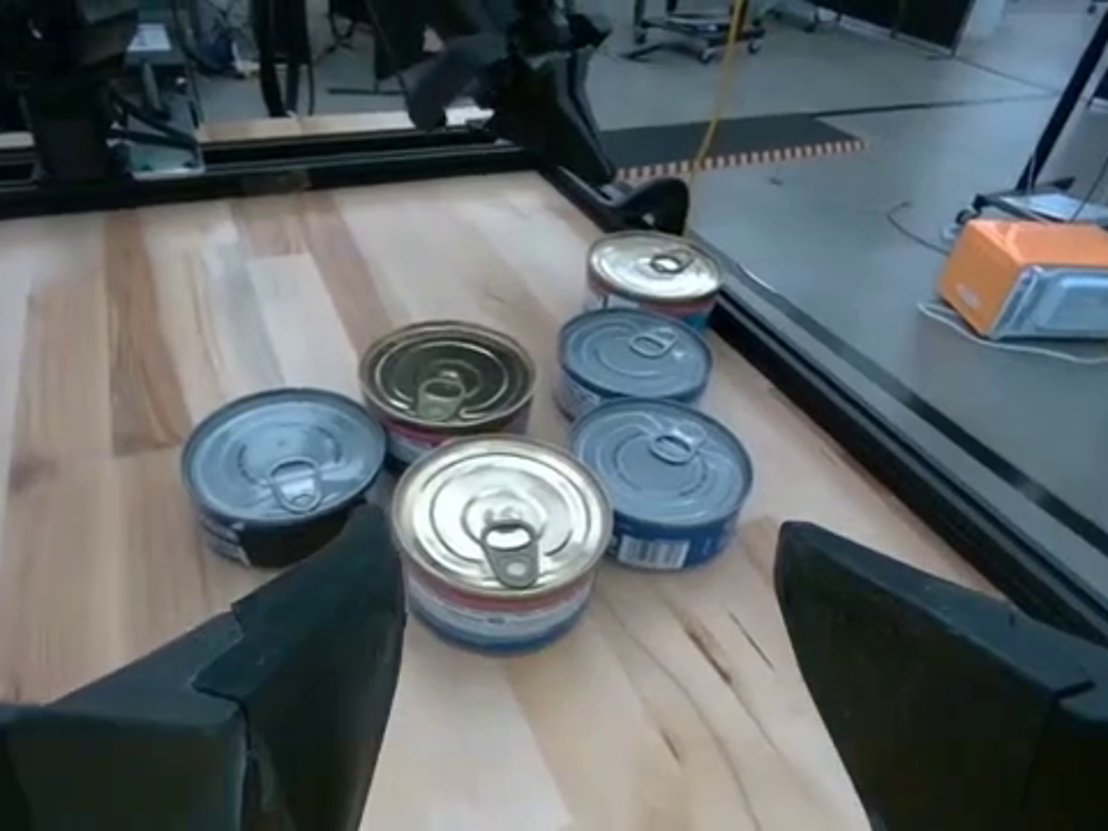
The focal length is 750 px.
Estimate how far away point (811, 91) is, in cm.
423.1
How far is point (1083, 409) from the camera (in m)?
2.011
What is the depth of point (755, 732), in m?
0.275
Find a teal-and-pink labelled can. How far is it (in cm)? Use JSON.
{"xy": [649, 273], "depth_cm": 46.4}
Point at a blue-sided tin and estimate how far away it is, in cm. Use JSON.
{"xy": [665, 458], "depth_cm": 34.5}
